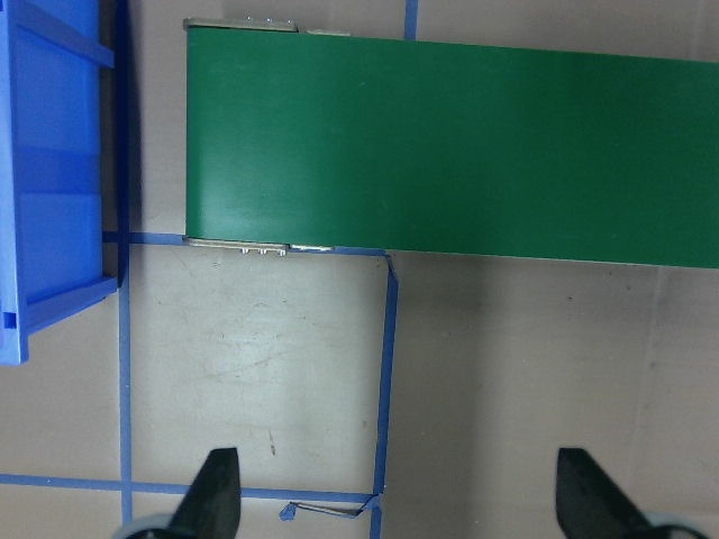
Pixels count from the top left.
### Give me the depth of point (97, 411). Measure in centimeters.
Roughly 48.6 centimeters

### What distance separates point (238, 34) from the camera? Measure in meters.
Roughly 0.369 meters

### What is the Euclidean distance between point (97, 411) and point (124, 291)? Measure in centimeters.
Roughly 11.9 centimeters

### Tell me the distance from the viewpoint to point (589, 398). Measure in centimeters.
Roughly 48.8 centimeters

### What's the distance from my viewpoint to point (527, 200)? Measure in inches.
Roughly 15.3 inches

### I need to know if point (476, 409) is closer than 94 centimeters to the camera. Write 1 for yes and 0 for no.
1

